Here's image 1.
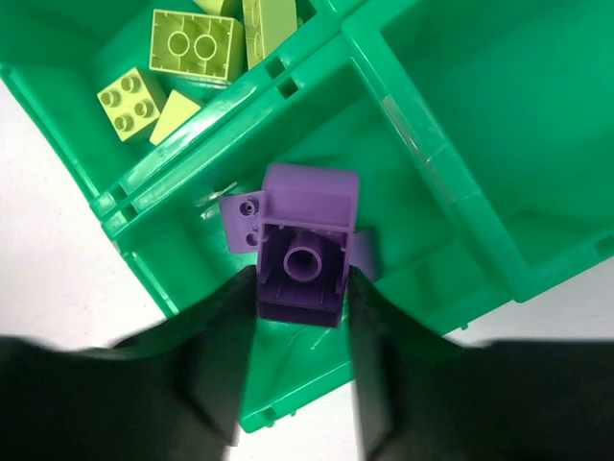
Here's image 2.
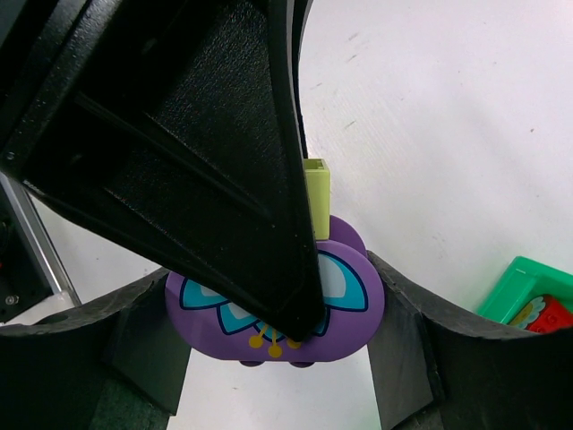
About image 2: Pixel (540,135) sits 0.397 metres from the camera.
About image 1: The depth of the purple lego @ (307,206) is 0.127 metres.
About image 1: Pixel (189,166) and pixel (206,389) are 0.102 metres apart.
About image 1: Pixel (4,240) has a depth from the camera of 0.281 metres.
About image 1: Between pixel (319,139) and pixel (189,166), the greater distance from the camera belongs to pixel (319,139).
